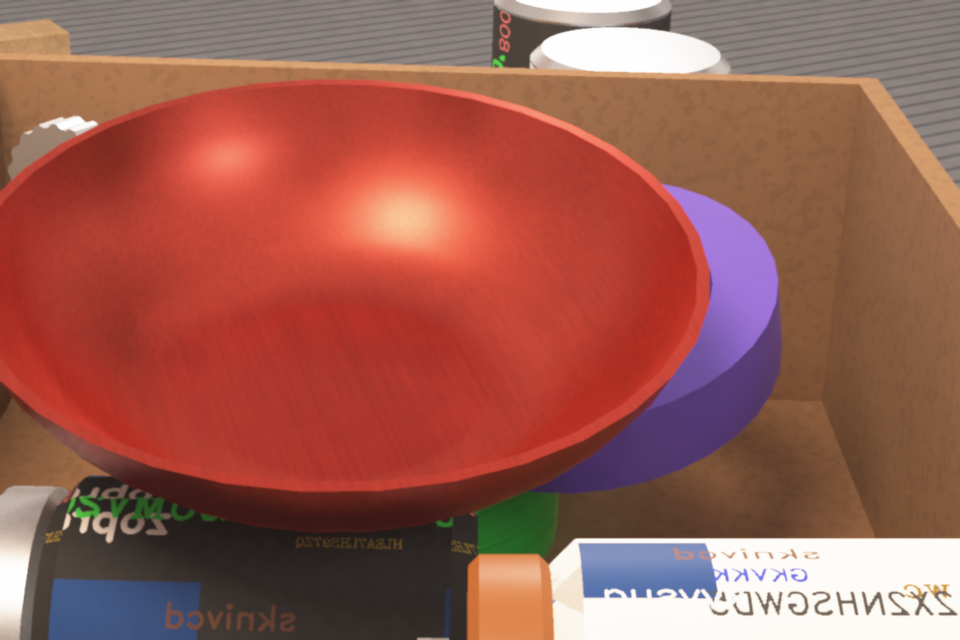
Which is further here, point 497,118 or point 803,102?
point 803,102

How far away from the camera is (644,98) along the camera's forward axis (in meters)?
0.592

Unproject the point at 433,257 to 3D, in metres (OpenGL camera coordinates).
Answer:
(-0.013, 0.017, -0.481)

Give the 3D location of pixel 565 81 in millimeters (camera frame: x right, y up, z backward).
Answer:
(28, 79, -590)

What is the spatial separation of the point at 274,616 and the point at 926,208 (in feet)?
0.736

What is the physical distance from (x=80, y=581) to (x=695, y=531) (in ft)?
0.724

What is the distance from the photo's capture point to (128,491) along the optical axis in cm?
41.4

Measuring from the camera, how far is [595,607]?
12.02 inches

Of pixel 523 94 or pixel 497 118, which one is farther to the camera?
pixel 523 94

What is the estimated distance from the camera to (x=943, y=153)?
3453 millimetres

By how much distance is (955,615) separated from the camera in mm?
304

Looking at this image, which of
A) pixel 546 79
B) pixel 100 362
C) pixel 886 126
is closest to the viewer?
pixel 100 362

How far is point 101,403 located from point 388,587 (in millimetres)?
83

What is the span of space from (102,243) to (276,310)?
1.88 inches

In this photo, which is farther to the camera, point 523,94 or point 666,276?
point 523,94

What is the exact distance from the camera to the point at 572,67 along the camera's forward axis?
0.636 meters

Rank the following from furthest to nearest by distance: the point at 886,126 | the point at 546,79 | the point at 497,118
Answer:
the point at 546,79, the point at 886,126, the point at 497,118

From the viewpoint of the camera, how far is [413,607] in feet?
1.287

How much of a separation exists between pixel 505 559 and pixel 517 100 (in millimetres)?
292

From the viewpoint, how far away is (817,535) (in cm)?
55.0

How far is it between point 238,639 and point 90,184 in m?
0.133

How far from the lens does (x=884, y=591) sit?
0.308 meters

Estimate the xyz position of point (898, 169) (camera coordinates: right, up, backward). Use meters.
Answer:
(0.125, 0.045, -0.534)
